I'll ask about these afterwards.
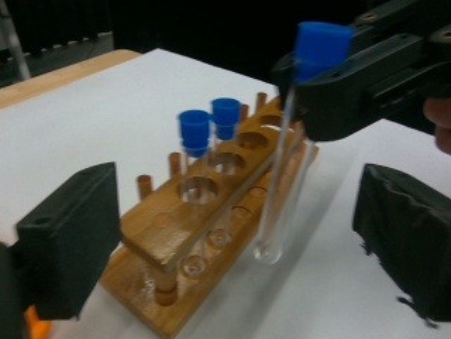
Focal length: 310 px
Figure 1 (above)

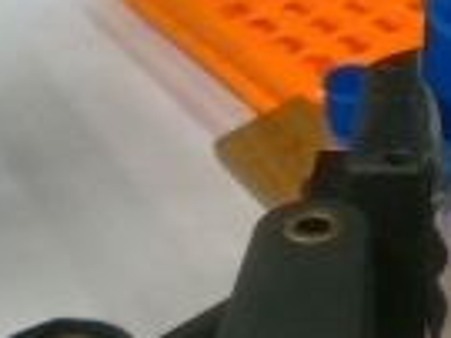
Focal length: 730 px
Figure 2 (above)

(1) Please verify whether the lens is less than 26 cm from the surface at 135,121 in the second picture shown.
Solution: no
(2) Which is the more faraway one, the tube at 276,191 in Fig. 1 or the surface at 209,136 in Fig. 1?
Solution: surface at 209,136 in Fig. 1
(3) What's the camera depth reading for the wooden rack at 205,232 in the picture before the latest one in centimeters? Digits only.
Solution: 15.2
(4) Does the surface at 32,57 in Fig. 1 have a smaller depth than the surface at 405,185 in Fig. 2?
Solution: no
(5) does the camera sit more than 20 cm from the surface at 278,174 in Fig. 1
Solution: no
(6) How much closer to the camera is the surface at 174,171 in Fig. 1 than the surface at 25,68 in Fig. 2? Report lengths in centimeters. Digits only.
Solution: 24.5
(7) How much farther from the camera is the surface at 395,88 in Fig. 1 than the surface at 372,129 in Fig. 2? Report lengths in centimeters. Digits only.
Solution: 2.7
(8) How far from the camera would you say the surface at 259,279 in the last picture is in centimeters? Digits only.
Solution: 6.5
